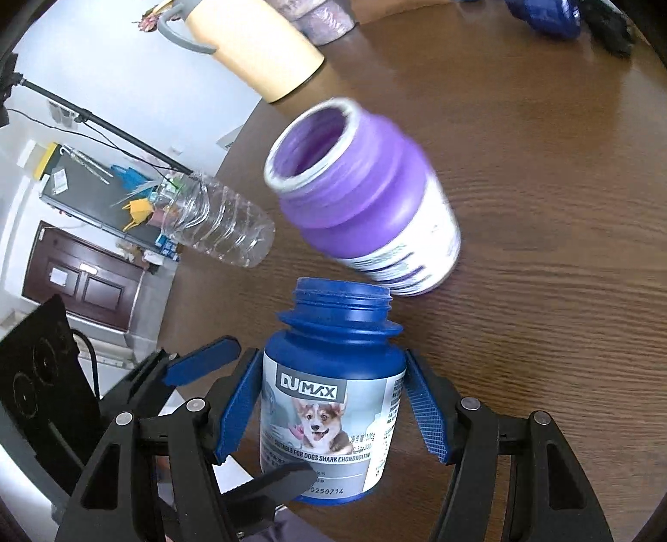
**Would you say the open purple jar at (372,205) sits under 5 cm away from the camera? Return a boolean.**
False

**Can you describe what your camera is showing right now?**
My black and blue gripper is around a blue jar with a dog on its label, on a dark wooden table that also holds a purple jar, a clear plastic bottle and other items.

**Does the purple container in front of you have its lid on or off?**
Lid off, open

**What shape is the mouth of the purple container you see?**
The mouth of the purple container is round.

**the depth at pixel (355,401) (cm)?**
8.2 cm

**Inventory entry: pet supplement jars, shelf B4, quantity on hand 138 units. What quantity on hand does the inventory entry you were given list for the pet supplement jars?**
The entry lists 138 units on hand.

